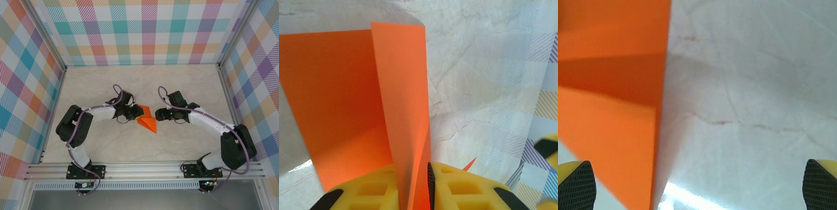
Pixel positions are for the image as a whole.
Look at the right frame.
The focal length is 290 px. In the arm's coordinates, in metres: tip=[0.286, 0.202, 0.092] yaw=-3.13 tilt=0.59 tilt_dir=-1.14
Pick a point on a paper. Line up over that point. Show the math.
Paper: at (595, 35)
Going straight down, the gripper lands at: (735, 135)
Offset right in the image ≈ -0.080 m
Offset up in the image ≈ 0.061 m
Image right, in the arm's axes = (cos(yaw), sin(yaw)) = (cos(-3.13), sin(-3.13)) = (-1.000, -0.012)
Image up, in the arm's axes = (-sin(yaw), cos(yaw)) = (0.012, -1.000)
Move = offset right × image right + offset up × image up = -0.080 × (-1.000, -0.012) + 0.061 × (0.012, -1.000) = (0.081, -0.060) m
Goal = tip + move = (0.286, 0.202) + (0.081, -0.060) = (0.367, 0.142) m
Distance to move = √(0.081² + (-0.060)²) = 0.101 m
Lined up before moving (within 0.02 m)? 0.101 ≥ 0.02, so no
